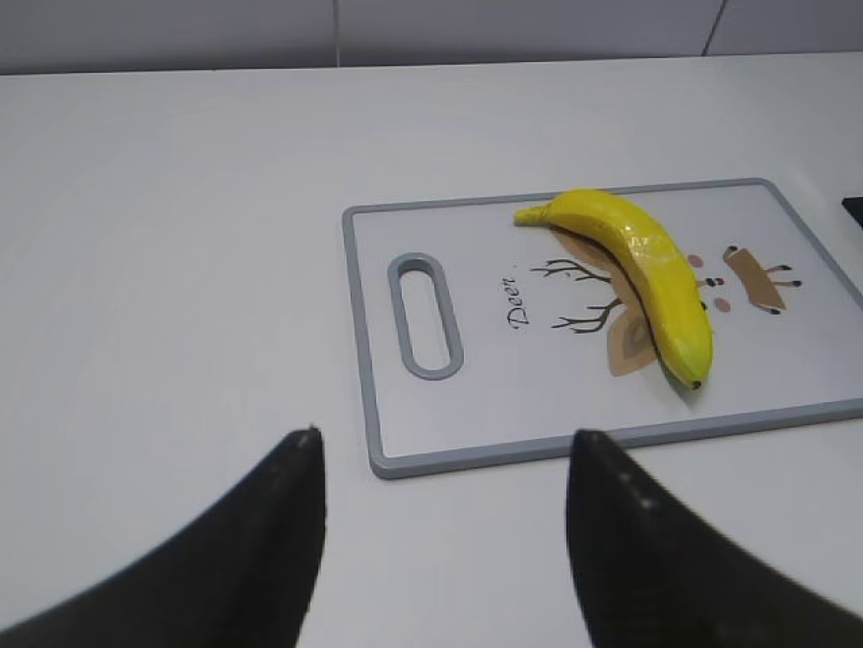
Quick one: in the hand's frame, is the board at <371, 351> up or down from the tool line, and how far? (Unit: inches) 4.1 down
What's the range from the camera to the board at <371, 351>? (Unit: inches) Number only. 16.6
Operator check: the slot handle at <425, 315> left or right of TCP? left
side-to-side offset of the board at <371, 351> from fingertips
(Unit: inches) 1.7 left
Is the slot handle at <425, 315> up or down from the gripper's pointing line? down
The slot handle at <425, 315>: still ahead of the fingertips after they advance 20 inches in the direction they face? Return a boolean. false
